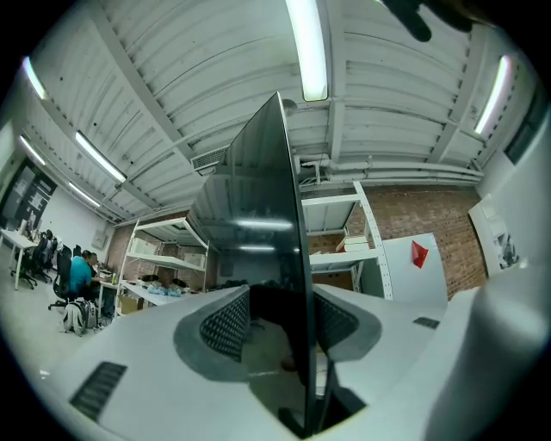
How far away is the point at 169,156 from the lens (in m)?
1.545

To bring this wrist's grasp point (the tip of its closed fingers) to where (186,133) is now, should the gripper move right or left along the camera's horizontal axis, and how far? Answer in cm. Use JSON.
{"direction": "left", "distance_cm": 114.7}

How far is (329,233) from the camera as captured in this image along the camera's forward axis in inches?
54.59

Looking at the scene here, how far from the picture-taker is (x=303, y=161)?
4.677 feet

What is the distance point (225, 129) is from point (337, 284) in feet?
7.074

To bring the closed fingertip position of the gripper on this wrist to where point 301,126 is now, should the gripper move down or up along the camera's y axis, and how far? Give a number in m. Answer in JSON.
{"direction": "up", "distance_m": 1.163}

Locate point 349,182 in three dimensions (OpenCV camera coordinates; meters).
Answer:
(0.961, -0.498, 1.485)

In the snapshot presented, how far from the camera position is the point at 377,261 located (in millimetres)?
626

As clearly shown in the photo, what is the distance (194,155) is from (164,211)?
5.558 feet

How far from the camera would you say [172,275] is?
5.355 ft

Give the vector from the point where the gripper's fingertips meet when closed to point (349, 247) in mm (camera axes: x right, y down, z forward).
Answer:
(443, 108, 605)

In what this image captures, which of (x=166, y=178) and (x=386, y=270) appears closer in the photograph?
(x=386, y=270)

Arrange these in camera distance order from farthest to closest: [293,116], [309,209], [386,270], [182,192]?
[182,192] → [293,116] → [309,209] → [386,270]

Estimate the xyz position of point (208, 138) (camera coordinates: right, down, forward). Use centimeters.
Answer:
(-85.2, -107.6, 141.1)

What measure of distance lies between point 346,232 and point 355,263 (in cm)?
36.0

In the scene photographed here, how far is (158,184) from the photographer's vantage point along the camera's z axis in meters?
2.053

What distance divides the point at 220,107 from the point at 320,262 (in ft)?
5.762

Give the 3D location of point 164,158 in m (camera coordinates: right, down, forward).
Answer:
(-1.717, -0.990, 1.555)

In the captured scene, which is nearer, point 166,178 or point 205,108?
point 205,108

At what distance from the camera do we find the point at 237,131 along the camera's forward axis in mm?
1363

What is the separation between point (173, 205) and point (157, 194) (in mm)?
469

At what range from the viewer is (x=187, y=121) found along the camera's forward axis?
1167 millimetres

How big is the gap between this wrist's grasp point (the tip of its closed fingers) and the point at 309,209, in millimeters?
949

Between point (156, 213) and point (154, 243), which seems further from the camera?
point (156, 213)

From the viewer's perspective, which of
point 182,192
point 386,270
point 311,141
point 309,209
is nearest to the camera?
point 386,270

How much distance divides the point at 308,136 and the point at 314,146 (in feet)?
0.554

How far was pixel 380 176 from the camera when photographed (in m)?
1.345
